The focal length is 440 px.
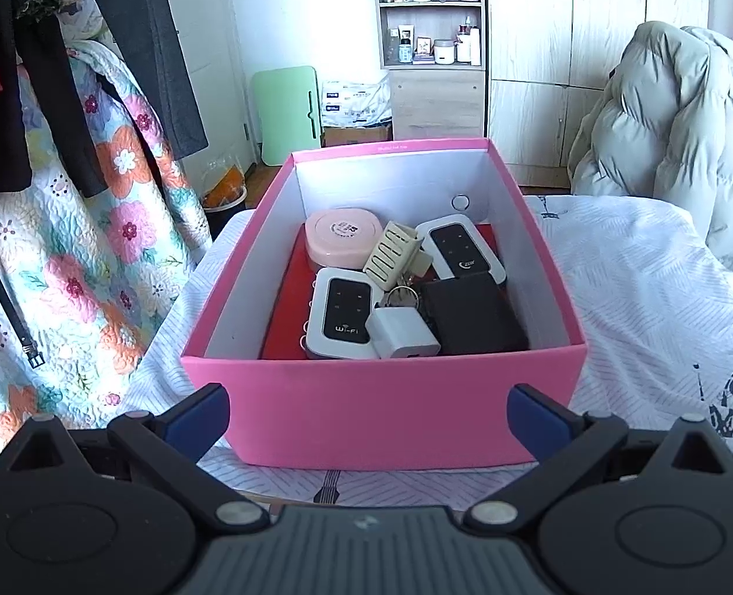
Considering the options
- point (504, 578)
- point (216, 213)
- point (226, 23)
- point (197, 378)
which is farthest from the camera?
point (226, 23)

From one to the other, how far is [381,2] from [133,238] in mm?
1478

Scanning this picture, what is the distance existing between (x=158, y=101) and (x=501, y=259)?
86.6cm

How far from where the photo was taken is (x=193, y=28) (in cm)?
159.1

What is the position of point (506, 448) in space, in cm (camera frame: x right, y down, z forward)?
(8.1, 8.7, 23.1)

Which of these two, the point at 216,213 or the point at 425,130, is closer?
the point at 216,213

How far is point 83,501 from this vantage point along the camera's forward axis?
5.5 centimetres

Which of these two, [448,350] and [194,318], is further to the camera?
[194,318]

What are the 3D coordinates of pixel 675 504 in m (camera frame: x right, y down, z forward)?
(0.052, 0.035, 0.053)

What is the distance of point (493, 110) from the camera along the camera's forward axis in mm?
1807

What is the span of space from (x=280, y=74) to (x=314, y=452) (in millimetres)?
2366

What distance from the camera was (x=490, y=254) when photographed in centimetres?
38.9

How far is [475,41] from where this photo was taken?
5.510 ft

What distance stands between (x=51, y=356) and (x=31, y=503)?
2.890ft

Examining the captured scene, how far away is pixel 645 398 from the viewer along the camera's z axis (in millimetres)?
266

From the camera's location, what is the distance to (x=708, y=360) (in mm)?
277

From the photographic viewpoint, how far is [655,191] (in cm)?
77.1

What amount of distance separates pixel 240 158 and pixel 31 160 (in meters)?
1.754

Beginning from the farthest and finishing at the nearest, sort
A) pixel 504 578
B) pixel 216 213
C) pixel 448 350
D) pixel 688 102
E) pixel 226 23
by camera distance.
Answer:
1. pixel 226 23
2. pixel 216 213
3. pixel 688 102
4. pixel 448 350
5. pixel 504 578

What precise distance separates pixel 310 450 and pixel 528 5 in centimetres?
193.1

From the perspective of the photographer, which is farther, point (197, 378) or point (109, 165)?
point (109, 165)

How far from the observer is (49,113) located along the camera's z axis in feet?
2.251

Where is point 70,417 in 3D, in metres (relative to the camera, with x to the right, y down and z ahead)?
(-0.655, 0.271, 0.774)
